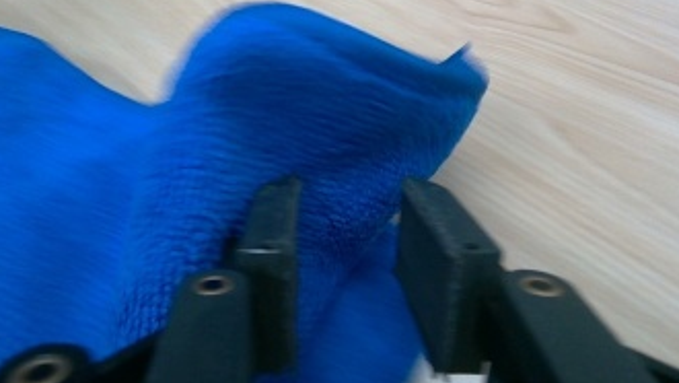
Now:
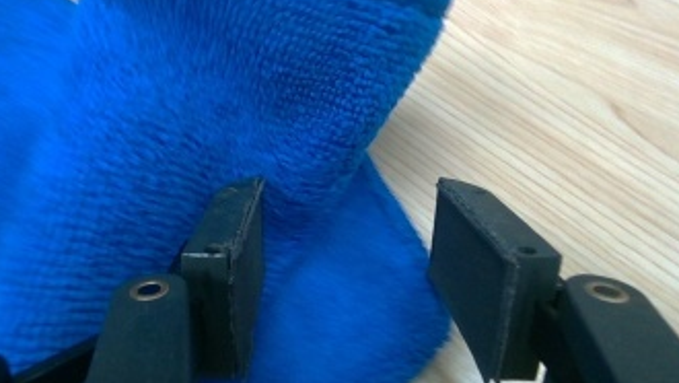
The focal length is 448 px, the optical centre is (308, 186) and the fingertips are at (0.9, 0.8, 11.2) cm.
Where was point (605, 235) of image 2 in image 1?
[552, 245]
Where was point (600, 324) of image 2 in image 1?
[535, 317]
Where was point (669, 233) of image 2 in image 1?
[607, 240]
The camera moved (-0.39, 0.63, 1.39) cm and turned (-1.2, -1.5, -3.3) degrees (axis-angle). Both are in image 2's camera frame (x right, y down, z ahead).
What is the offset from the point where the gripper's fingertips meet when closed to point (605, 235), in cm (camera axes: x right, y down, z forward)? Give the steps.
Match in image 1: (552, 245)
Lens distortion: small
Without the rotation = (552, 245) rotated by (1.2, 1.5, 3.3) degrees = (563, 251)
Parallax in x = 563 - 605 = -42 px
Pixels from centre = 563 - 308 = 255 px
Depth = (focal length · move right - pixels from centre · move ahead) / parallax = (448 · (-0.39) - 255 · 1.39) / (-42) = (-174.72 - 354.45) / (-42) = -529.17 / (-42) = 12.6 cm
Right of the camera = (x - centre x) · depth / focal length = (605 - 308) · 12.6 / 448 = 8.4 cm
Down from the camera = (y - centre y) · depth / focal length = (235 - 186) · 12.6 / 448 = 1.4 cm
From the fingertips = (right, down, depth) - fingertips = (8.4, 1.4, 12.6) - (0.9, 0.8, 11.2) = (7.5, 0.6, 1.4) cm
Between the fingers? no
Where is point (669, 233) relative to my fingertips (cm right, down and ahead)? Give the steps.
Match in image 1: (607, 240)
Lens distortion: small
Without the rotation = (607, 240) rotated by (1.2, 1.5, 3.3) degrees = (620, 249)
Parallax in x = 620 - 669 = -49 px
Pixels from centre = 620 - 308 = 312 px
Depth = (focal length · move right - pixels from centre · move ahead) / parallax = (448 · (-0.39) - 312 · 1.39) / (-49) = (-174.72 - 433.68) / (-49) = -608.4 / (-49) = 12.4 cm
Right of the camera = (x - centre x) · depth / focal length = (669 - 308) · 12.4 / 448 = 10.0 cm
Down from the camera = (y - centre y) · depth / focal length = (233 - 186) · 12.4 / 448 = 1.3 cm
From the fingertips = (right, down, depth) - fingertips = (10.0, 1.3, 12.4) - (0.9, 0.8, 11.2) = (9.1, 0.5, 1.2) cm
Between the fingers? no
